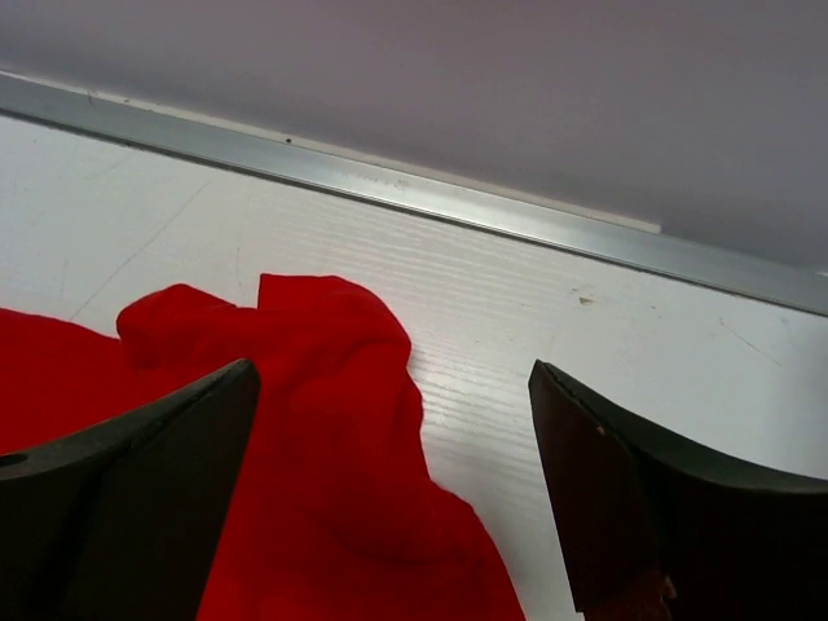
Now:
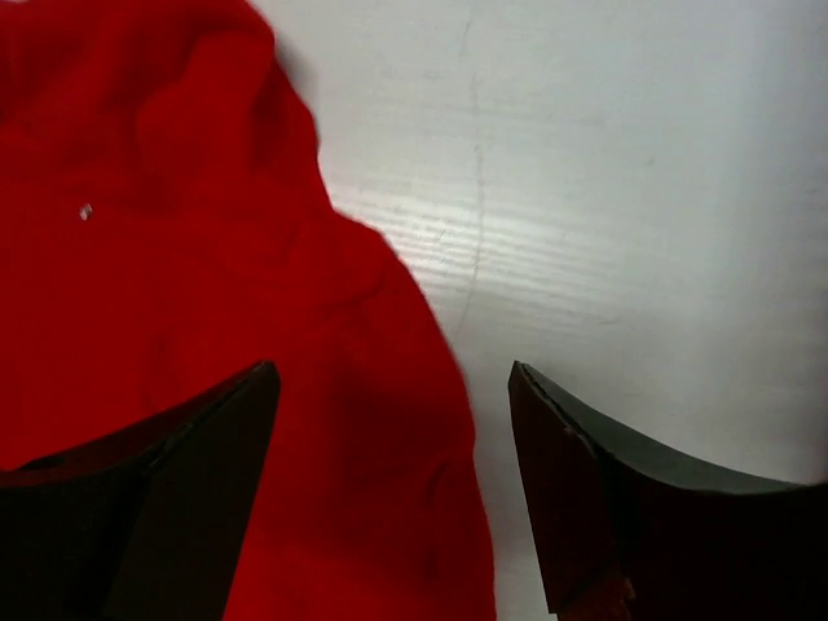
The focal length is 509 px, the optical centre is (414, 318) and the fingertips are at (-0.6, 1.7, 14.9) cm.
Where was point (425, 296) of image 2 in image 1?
[504, 561]
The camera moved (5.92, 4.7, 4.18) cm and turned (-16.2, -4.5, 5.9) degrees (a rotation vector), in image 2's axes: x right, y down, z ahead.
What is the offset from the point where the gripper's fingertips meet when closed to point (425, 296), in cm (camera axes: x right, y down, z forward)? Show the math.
Match in image 1: (504, 561)
Lens distortion: small
Corrected for the turn = (504, 561) rotated by (16.2, 4.5, -5.9) degrees = (553, 393)
Shift in x = 553 - 425 = 128 px
Pixels from centre = 553 - 414 = 139 px
Depth = (focal length * move right - pixels from centre * move ahead) / shift = (509 * 5.92 - 139 * 4.18) / 128 = (3013.28 - 581.02) / 128 = 2432.26 / 128 = 19.0 cm
Right of the camera = (x - centre x) * depth / focal length = (425 - 414) * 19.0 / 509 = 0.4 cm
Down from the camera = (y - centre y) * depth / focal length = (296 - 318) * 19.0 / 509 = -0.8 cm
From the fingertips = (right, down, depth) - fingertips = (0.4, -0.8, 19.0) - (-0.6, 1.7, 14.9) = (1.0, -2.5, 4.1) cm
Between the fingers? no
